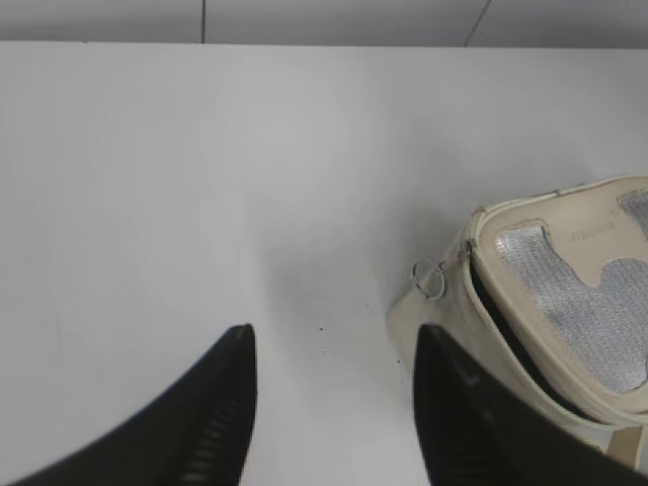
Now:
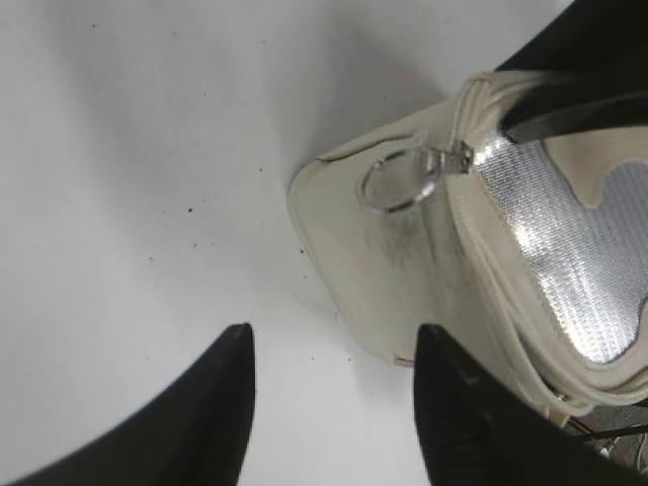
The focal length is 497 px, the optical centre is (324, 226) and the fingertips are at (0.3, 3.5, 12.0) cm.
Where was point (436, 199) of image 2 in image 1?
[459, 281]
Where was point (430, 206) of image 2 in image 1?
[456, 286]
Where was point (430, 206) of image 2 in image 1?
[456, 286]
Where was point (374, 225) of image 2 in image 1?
[432, 314]
